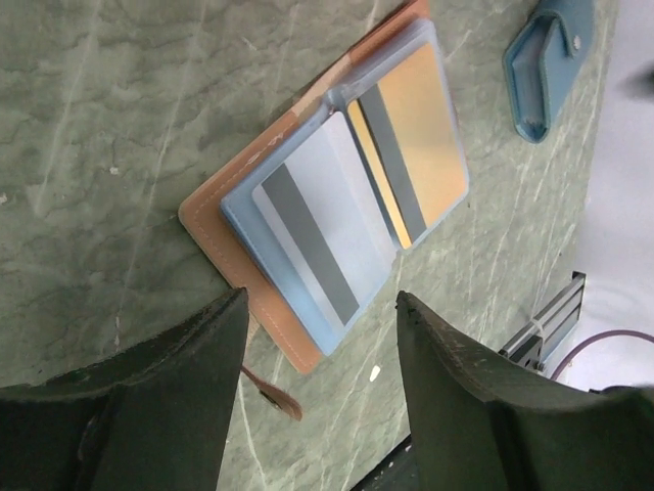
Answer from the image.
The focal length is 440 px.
Tell me how far into the scene the card holder near (205, 220) sits, measured from the camera. Answer: approximately 0.154 m
Find the depth of the gold card near (423, 143). Answer: approximately 0.211 m
Which is the more faraway one, the spot at (332, 69) or the spot at (61, 26)? Answer: the spot at (332, 69)
checking depth order, the desk near (40, 123) or the grey-white card near (327, 220) nearer the camera? Answer: the desk
I want to know how far the spot at (531, 218) is from the camera. Answer: approximately 0.404 m
Is the spot at (130, 74) located more distant from the camera compared to the spot at (543, 301)? Answer: no
Tell me the distance from the camera to the spot at (337, 262). Answer: approximately 0.191 m
